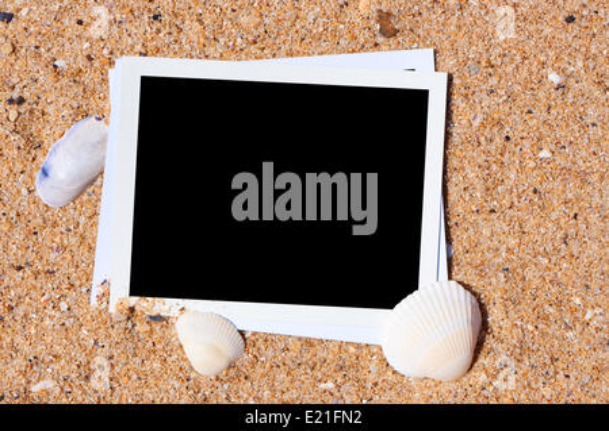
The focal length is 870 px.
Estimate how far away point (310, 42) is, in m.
0.351
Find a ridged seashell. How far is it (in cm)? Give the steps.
Location: (433, 333)
Opposite edges: (395, 369), (471, 295)
Span in the image = √((471 - 395)² + (369 - 295)²) = 106 px
Physical span ≈ 4.2 cm
Distance = focal length · physical span / span in the image = 870 · 4.2 / 106 = 34.5 cm
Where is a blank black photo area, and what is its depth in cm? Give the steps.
Location: (279, 191)
Opposite edges: (136, 188), (422, 196)
Span in the image = √((422 - 136)² + (196 - 188)²) = 286 px
Physical span ≈ 11.5 cm
Distance = focal length · physical span / span in the image = 870 · 11.5 / 286 = 35.0 cm
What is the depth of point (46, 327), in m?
0.350
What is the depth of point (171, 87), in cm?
34.7
